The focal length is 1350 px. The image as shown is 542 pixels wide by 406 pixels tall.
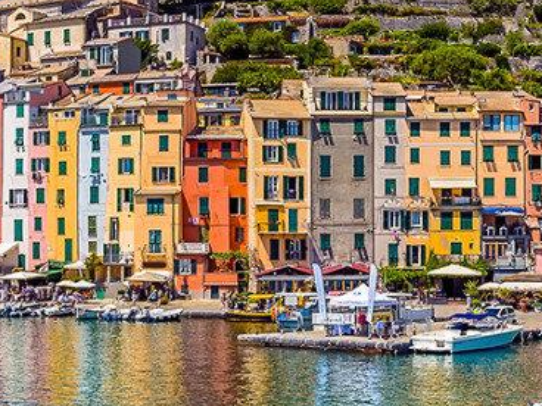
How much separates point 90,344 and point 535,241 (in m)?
29.1

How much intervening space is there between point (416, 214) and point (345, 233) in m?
3.84

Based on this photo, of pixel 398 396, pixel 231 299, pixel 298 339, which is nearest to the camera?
pixel 398 396

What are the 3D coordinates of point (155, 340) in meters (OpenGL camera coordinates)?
(-4.70, -5.60, -55.10)

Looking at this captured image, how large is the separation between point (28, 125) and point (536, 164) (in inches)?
1133

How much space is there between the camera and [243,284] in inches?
2817

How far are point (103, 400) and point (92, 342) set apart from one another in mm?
16215

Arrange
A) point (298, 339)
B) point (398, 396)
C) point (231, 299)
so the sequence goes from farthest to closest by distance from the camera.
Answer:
1. point (231, 299)
2. point (298, 339)
3. point (398, 396)

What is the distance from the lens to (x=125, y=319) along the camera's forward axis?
64.0 metres

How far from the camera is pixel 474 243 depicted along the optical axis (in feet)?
237

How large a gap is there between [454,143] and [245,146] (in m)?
11.0

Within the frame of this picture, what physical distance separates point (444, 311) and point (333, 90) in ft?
49.0

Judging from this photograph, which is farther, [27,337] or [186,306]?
[186,306]

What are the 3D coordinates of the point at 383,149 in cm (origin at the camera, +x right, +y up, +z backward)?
(591, 286, -7258)

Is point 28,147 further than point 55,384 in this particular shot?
Yes

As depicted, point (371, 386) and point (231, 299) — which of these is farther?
point (231, 299)

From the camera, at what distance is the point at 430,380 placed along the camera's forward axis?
44779 millimetres

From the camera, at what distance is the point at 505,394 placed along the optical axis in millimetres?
41125

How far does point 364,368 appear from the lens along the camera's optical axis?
157ft

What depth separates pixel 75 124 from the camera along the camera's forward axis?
76.1m

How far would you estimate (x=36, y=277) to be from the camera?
73.2m

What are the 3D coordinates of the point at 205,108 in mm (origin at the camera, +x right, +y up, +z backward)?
(-3704, 5371, -76517)

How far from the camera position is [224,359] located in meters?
48.6
